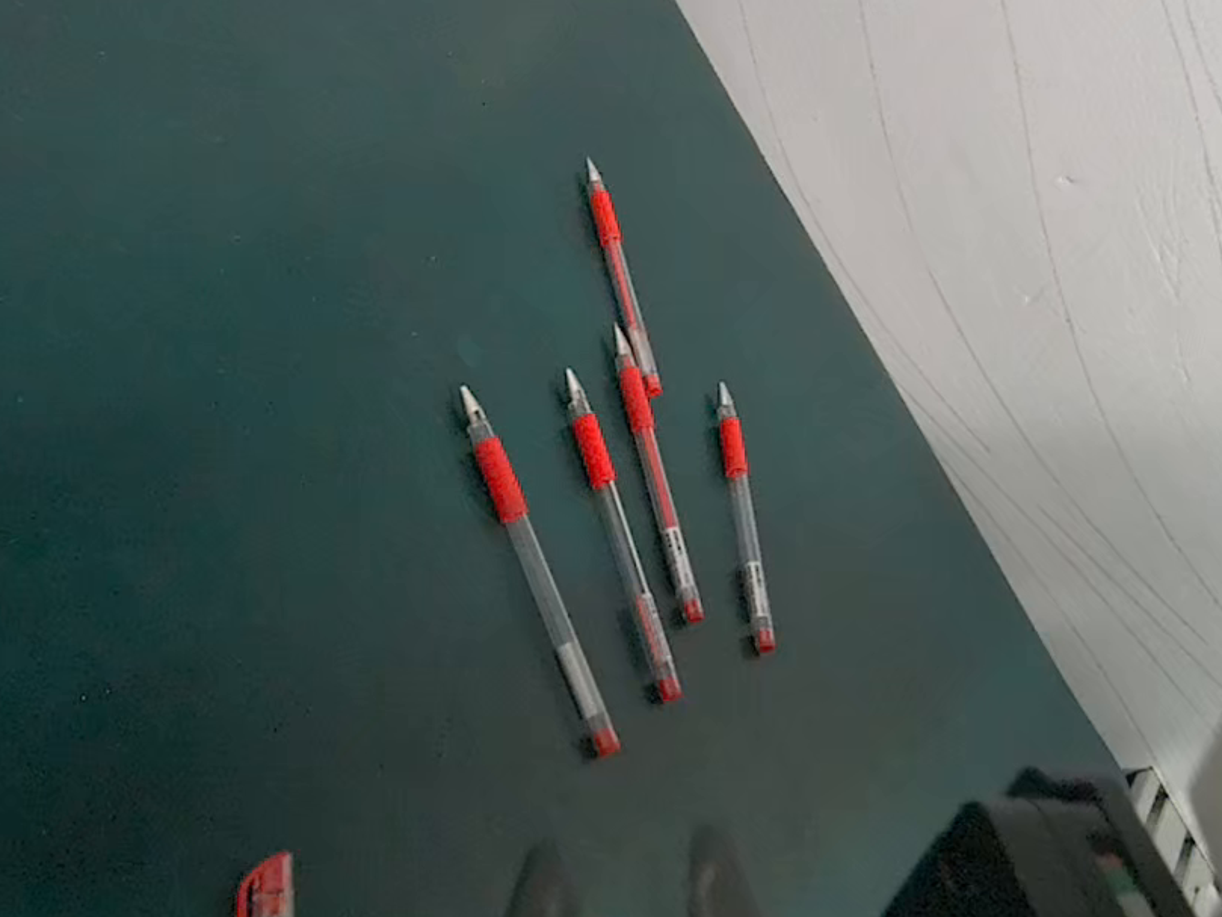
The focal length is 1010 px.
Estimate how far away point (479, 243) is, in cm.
44.8
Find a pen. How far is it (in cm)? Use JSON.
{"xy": [582, 419], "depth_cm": 42.4}
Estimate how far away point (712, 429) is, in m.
0.50
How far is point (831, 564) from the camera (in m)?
0.51
